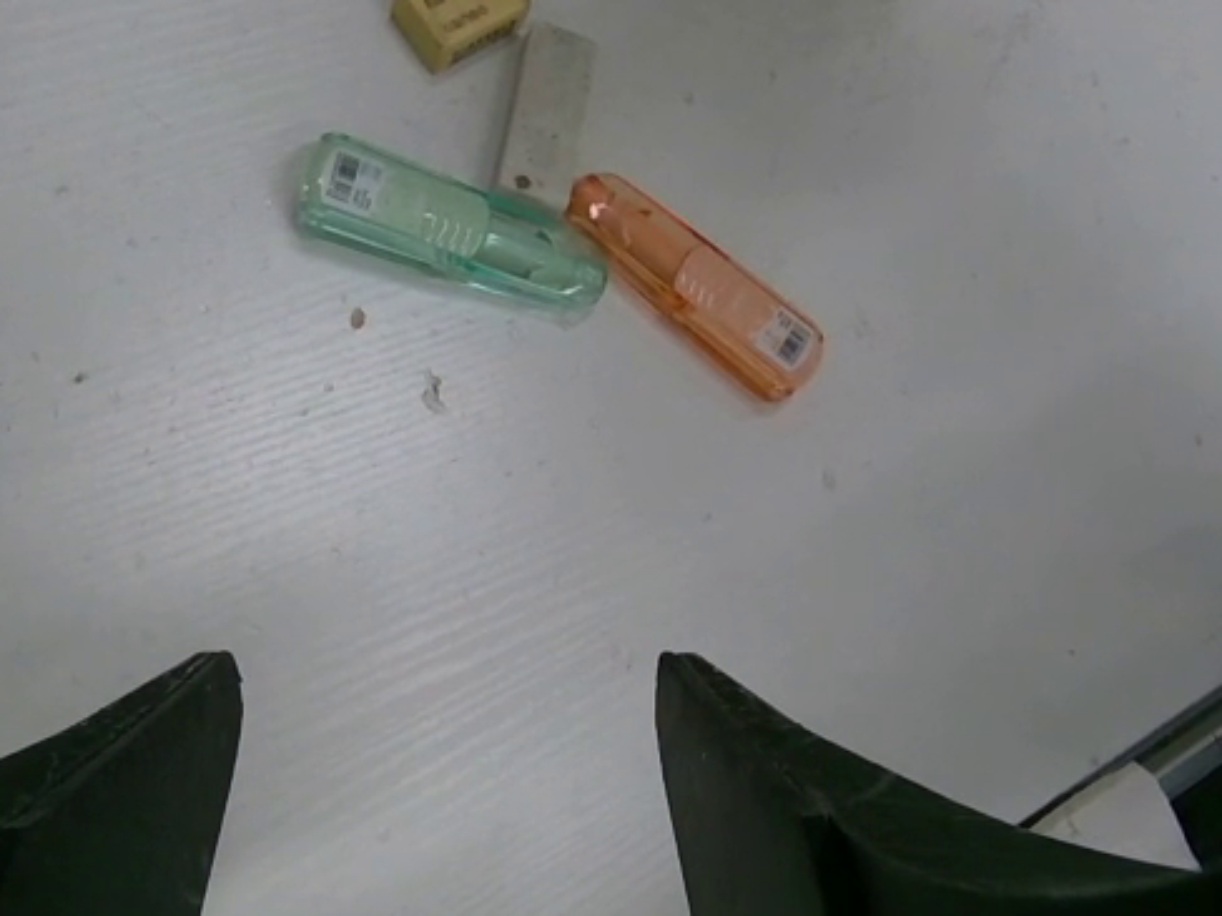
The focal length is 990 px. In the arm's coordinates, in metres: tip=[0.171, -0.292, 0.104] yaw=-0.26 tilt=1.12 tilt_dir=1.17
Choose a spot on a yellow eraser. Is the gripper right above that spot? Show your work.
Yellow eraser: pixel (467, 1)
Going straight down, the gripper lands at: (349, 713)
Error right in the picture ~ 0.026 m
Error up in the picture ~ 0.192 m
Picture right, in the arm's axes = (cos(yaw), sin(yaw)) = (cos(-0.26), sin(-0.26)) = (0.966, -0.257)
Picture up, in the arm's axes = (-sin(yaw), cos(yaw)) = (0.257, 0.966)
Move = error right * picture right + error up * picture up = 0.026 * (0.966, -0.257) + 0.192 * (0.257, 0.966) = (0.074, 0.179) m
New position = tip + move = (0.171, -0.292) + (0.074, 0.179) = (0.245, -0.113) m
Length of the move = sqrt(0.074**2 + 0.179**2) = 0.194 m
Lined up (within 0.02 m)? 0.194 >= 0.02, so no
